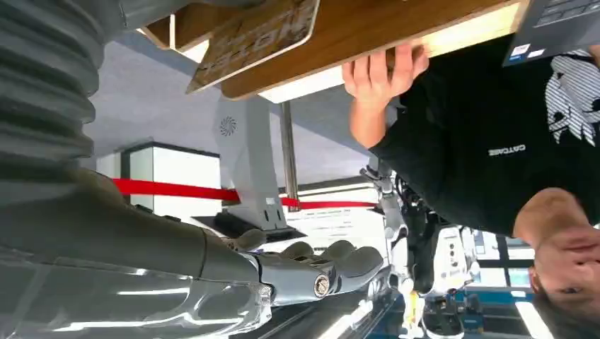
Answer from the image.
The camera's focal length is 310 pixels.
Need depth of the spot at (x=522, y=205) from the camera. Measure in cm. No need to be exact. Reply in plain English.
Seen from the camera, the spot at (x=522, y=205) lies at a depth of 67 cm.
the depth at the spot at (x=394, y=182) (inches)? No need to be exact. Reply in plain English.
The range from the camera to the spot at (x=394, y=182) is 73 in.
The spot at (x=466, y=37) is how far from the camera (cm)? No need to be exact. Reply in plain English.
The spot at (x=466, y=37) is at a depth of 39 cm.
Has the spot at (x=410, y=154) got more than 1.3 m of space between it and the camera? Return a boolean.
False
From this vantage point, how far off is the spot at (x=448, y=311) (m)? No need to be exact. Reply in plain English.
The distance from the camera to the spot at (x=448, y=311) is 1.86 m.
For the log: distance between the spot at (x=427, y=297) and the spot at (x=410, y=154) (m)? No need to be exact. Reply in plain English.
The segment joining the spot at (x=427, y=297) and the spot at (x=410, y=154) has a length of 1.48 m.
